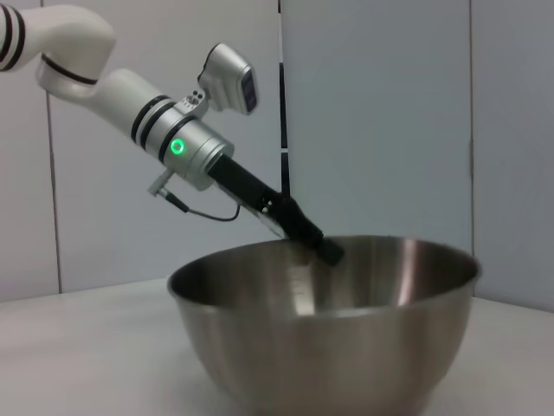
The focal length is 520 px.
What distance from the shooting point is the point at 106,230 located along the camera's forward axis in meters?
0.840

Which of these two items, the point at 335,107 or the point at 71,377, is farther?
the point at 335,107

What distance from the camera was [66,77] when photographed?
0.501 metres

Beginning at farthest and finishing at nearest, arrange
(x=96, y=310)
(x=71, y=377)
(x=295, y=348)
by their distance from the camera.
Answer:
(x=96, y=310)
(x=71, y=377)
(x=295, y=348)

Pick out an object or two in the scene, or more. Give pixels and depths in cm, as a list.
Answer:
- wall (380, 113): 80.7 cm
- small green light (178, 146): 48.8 cm

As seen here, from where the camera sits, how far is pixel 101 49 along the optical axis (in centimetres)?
50.2

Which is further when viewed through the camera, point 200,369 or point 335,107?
point 335,107

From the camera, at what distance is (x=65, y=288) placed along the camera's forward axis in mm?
812

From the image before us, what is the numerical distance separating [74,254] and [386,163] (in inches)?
19.77

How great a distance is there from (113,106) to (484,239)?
1.579 feet

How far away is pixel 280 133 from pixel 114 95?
1.796 feet

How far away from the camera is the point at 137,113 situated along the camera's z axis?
49.2cm

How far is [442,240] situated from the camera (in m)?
0.741

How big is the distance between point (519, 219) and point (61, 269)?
2.139ft

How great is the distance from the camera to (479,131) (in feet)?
2.209

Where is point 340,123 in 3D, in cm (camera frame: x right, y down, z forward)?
(9.7, -14.5, 88.4)

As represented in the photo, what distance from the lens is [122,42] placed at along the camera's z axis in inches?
32.70

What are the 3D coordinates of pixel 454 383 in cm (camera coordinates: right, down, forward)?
(13.8, 14.1, 42.8)
